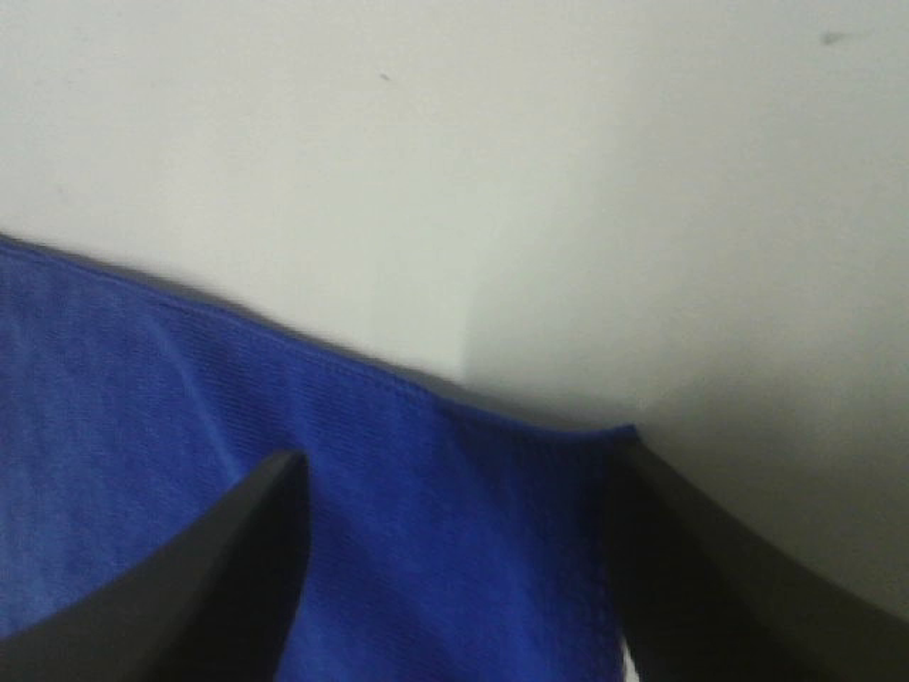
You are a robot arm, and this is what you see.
<question>Is the deep royal-blue soft towel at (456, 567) less than 0.059 metres from the gripper's fingertips?
A. No
B. Yes</question>
<answer>B.</answer>
